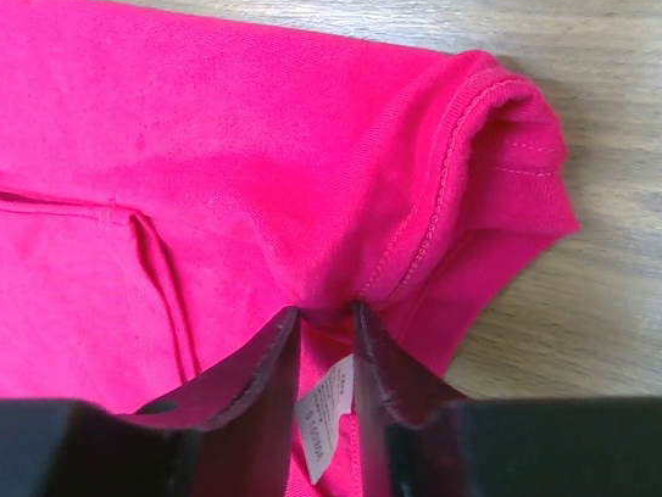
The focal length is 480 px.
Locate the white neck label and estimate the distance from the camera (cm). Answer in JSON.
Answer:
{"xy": [326, 414], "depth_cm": 14.6}

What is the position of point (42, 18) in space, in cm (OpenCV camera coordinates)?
(-10.8, -8.6, 18.1)

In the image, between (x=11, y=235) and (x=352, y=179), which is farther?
(x=11, y=235)

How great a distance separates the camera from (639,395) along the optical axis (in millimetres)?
130

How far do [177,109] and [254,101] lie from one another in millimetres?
32

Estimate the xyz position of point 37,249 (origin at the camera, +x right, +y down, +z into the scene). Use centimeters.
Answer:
(-13.0, 0.0, 21.5)

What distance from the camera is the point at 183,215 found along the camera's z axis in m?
0.171

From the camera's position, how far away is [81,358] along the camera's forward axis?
0.762 ft

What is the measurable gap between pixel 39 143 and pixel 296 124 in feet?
0.406

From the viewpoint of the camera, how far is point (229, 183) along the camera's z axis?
0.158 metres

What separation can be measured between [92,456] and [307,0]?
0.459 ft

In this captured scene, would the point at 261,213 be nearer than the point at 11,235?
Yes

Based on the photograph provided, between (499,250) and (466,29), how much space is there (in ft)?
0.193

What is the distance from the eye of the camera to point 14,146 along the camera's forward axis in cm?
21.0

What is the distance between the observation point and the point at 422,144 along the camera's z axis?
0.393 feet

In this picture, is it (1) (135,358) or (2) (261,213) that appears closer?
(2) (261,213)

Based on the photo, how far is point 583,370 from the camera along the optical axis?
0.444 ft

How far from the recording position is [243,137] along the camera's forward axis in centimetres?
15.8
